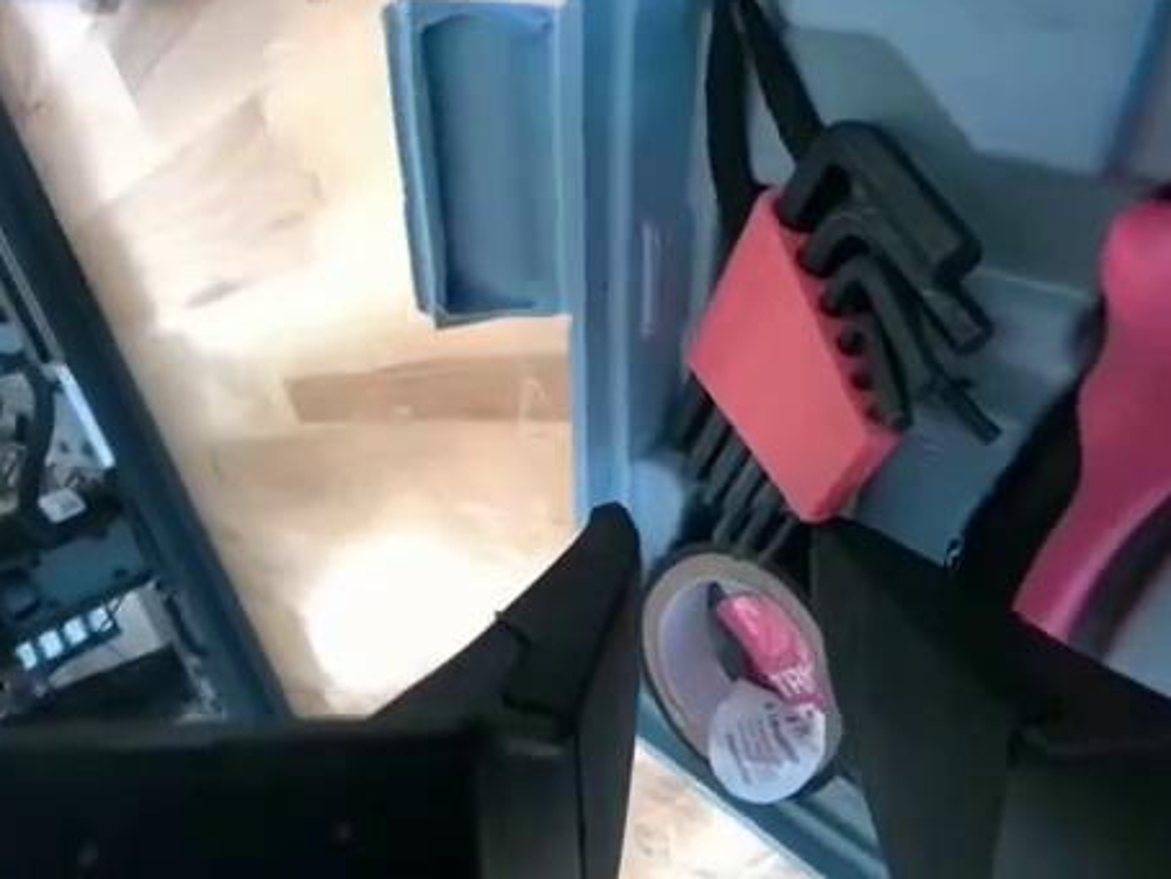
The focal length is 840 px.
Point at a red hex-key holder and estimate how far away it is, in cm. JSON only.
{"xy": [818, 338], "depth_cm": 10.0}
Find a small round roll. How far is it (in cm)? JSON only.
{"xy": [728, 668], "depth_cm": 13.5}
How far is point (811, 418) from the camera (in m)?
0.103
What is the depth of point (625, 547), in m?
0.091
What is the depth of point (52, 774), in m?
0.035
